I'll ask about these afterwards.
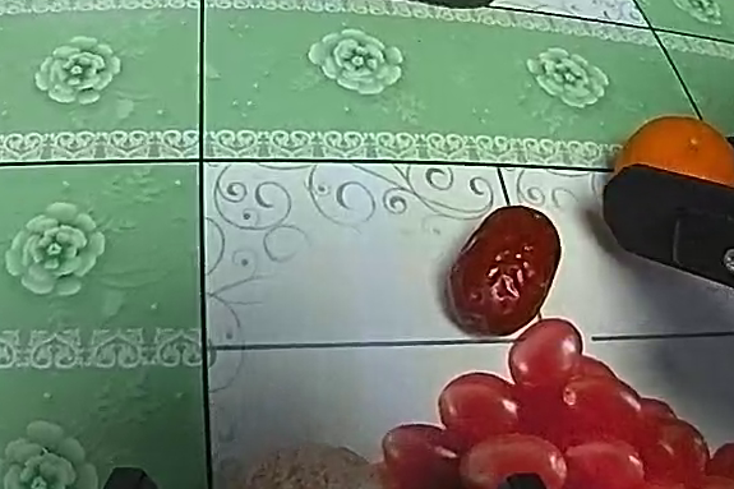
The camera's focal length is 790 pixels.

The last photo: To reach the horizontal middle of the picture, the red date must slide left.
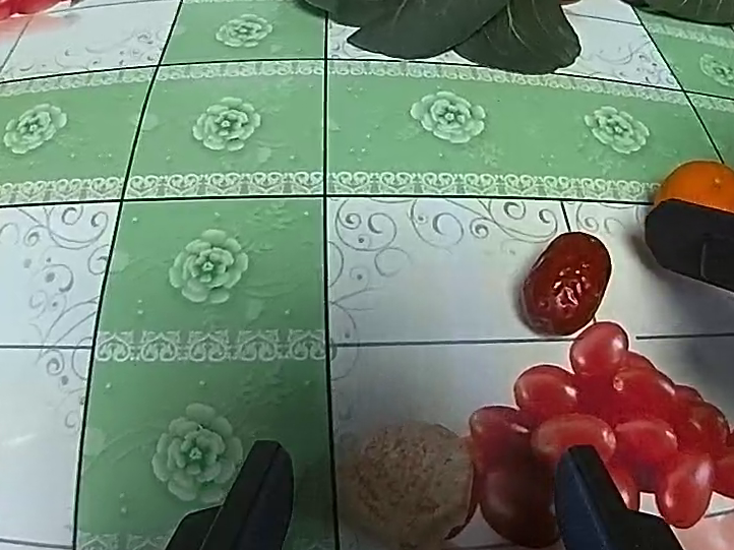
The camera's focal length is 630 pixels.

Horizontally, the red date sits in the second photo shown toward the right.
